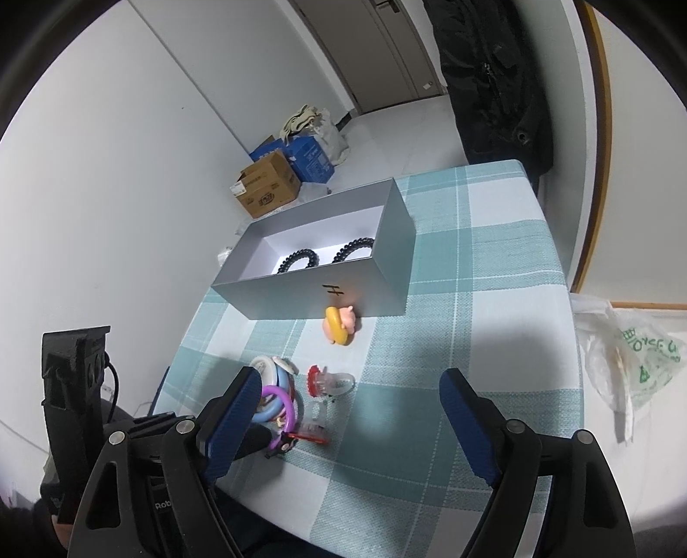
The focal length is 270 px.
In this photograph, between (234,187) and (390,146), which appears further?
(390,146)

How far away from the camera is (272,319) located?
0.265 metres

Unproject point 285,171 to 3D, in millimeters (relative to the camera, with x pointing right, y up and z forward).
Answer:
(-271, 509, 1168)

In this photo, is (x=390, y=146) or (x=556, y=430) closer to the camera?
(x=556, y=430)

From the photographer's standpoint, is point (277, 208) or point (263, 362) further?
point (277, 208)

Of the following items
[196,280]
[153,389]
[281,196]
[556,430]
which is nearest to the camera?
[556,430]

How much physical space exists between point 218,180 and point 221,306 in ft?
3.534

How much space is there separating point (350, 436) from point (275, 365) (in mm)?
86

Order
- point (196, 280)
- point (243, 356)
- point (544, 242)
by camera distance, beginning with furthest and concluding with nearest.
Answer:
1. point (196, 280)
2. point (243, 356)
3. point (544, 242)

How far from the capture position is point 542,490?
0.245 ft

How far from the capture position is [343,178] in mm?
1415

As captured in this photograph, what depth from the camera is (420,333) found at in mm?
180

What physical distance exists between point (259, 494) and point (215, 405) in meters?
0.135

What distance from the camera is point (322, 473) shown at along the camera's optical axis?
0.465 ft

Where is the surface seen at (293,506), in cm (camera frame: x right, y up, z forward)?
(-3.6, -15.3, 13.1)

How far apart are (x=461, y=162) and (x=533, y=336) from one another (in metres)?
1.135

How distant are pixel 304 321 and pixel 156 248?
3.328ft

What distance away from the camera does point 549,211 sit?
1.381 feet

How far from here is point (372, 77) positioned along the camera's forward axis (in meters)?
1.890

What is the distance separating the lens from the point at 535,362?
12.4 centimetres

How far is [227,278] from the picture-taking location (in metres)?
0.267

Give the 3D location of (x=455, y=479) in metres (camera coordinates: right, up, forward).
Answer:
(0.061, -0.108, 0.106)

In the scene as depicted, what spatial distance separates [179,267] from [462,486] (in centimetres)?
120.0
